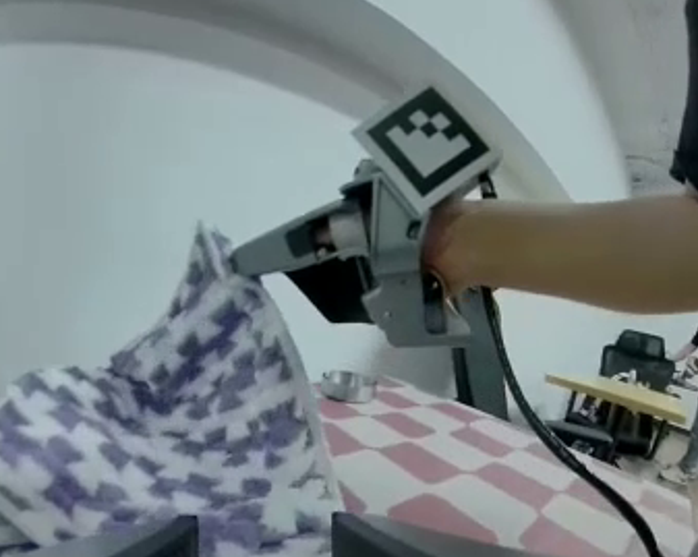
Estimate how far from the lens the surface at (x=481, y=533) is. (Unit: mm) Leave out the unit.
203
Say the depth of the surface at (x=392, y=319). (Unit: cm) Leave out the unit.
20.7
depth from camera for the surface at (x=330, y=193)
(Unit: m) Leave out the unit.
0.667
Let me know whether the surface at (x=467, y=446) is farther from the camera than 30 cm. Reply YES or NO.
YES
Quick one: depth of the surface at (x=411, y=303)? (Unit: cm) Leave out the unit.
20.2
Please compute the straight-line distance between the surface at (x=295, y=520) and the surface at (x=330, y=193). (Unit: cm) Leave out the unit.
60.7
